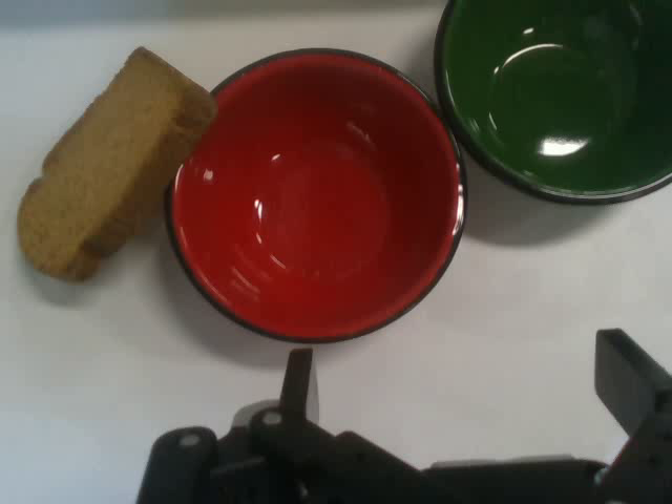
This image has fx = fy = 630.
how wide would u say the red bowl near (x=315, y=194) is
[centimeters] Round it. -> 15 cm
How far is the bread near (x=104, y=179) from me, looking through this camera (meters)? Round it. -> 0.34 m
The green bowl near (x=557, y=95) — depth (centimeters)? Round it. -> 38 cm
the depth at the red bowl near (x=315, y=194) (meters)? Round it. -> 0.38 m
